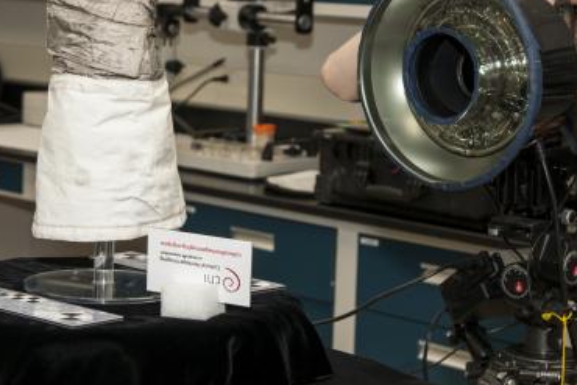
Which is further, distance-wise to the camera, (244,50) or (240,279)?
(244,50)

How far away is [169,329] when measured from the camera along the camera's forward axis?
126 cm

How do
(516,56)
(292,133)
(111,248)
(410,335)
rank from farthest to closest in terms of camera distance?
1. (292,133)
2. (410,335)
3. (111,248)
4. (516,56)

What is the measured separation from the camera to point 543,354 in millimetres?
1356

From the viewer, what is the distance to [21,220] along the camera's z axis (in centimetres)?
403

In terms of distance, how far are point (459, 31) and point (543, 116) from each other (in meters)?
0.14

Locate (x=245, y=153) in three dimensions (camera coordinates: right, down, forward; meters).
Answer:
(-0.12, -0.11, 3.22)

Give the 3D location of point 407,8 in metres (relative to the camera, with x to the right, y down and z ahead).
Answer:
(0.14, -0.21, 1.36)

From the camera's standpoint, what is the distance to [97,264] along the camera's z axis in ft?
4.63

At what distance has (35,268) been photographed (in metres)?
1.54

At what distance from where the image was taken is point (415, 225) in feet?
8.82

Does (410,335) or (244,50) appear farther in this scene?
(244,50)

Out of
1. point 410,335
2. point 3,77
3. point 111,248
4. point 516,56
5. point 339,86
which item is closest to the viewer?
point 516,56

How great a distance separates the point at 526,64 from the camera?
1182 mm

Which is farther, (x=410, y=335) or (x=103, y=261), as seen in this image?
(x=410, y=335)

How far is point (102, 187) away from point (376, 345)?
5.32ft

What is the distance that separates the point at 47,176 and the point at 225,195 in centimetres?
173

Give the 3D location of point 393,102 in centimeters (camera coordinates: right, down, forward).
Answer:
(12, -11, 139)

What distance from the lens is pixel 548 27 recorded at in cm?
119

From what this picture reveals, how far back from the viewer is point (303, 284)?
2.96 m

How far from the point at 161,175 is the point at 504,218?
39 cm

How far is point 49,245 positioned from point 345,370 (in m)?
2.54

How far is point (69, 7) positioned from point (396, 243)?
1.59 metres
